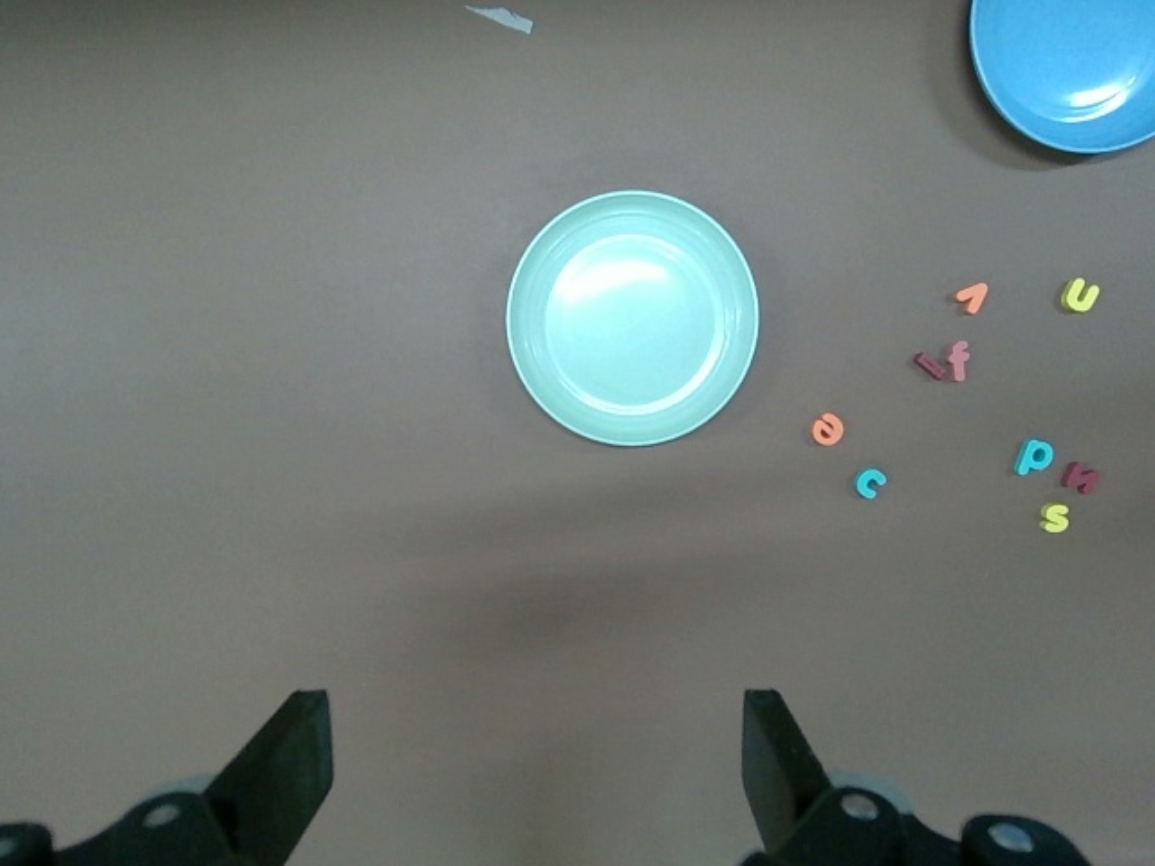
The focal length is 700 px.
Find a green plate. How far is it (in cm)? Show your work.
Position in the image: (632, 320)
Endpoints: (632, 192), (632, 446)
Apparent span = 446 - 192 = 254 px
Actual span ≈ 19.9 cm
Distance from the camera = focal length × actual span / apparent span = 700 × 19.9 / 254 = 54.8 cm
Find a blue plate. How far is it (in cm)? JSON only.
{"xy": [1065, 74], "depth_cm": 54.6}
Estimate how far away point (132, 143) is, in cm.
54.9
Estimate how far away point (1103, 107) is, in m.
0.550
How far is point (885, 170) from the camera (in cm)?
55.9
